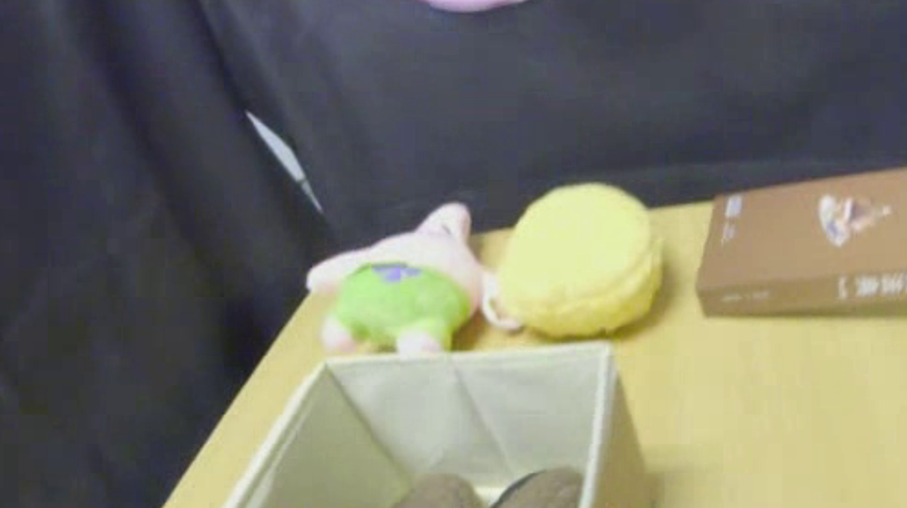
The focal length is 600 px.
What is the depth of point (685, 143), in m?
0.834
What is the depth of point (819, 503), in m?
0.358
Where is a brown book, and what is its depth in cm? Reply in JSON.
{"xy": [838, 242], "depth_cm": 48.4}
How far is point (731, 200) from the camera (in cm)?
63.5
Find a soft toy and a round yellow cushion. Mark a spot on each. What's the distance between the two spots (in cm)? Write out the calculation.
Soft toy: at (406, 285), depth ≈ 61.0 cm
Round yellow cushion: at (584, 252), depth ≈ 54.2 cm
Gap across the image ≈ 17.3 cm
Depth gap = 61.0 - 54.2 = 6.8 cm
Distance = √(gap across the image² + depth gap²) = √(17.3² + 6.8²) = 18.6 cm
